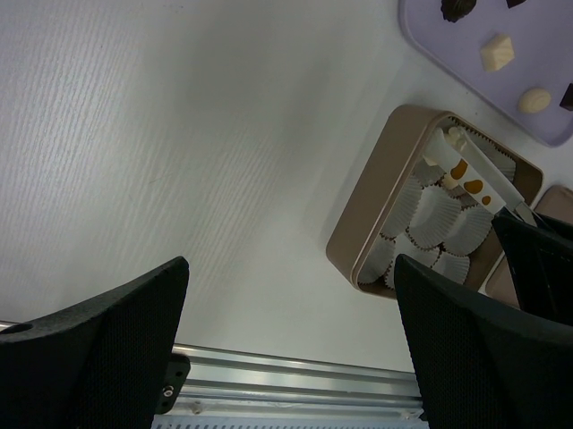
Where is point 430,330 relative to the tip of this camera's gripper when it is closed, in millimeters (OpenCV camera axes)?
(45, 17, -41)

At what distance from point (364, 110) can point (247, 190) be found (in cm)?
13.4

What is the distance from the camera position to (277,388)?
1.410 feet

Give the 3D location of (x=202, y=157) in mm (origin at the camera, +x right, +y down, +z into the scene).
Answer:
(-74, -49, 291)

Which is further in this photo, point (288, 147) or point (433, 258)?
point (433, 258)

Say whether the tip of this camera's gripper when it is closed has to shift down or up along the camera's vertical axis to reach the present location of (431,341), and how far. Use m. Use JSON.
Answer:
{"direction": "down", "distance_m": 0.020}

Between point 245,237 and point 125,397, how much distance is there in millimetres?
242

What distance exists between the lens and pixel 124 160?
0.886 feet

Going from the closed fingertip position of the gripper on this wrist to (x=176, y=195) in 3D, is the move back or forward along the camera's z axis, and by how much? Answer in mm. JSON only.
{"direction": "forward", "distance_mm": 146}

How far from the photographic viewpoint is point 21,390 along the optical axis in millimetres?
60

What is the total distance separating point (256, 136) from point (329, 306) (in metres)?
0.218

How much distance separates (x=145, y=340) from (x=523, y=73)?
1.478 feet

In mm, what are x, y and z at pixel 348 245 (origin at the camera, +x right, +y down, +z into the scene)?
(56, 28, 343)

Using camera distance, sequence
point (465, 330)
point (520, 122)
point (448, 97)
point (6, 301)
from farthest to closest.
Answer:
1. point (520, 122)
2. point (448, 97)
3. point (6, 301)
4. point (465, 330)

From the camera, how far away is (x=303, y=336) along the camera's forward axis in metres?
0.413

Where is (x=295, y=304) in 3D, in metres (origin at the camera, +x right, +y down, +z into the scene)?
(0.005, 0.098, 0.390)

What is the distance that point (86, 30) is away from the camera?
0.759 feet

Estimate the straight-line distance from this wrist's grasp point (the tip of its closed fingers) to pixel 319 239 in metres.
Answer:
0.221

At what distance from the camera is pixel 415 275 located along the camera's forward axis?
12.2 cm

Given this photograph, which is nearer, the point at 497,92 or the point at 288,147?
the point at 288,147

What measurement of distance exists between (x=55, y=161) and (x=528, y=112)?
1.545ft

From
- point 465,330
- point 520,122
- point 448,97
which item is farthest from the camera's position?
point 520,122

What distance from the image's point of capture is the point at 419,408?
0.568 m

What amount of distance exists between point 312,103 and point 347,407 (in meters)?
0.422

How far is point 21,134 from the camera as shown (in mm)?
240

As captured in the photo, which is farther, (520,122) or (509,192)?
(520,122)

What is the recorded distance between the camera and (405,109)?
33.1 cm
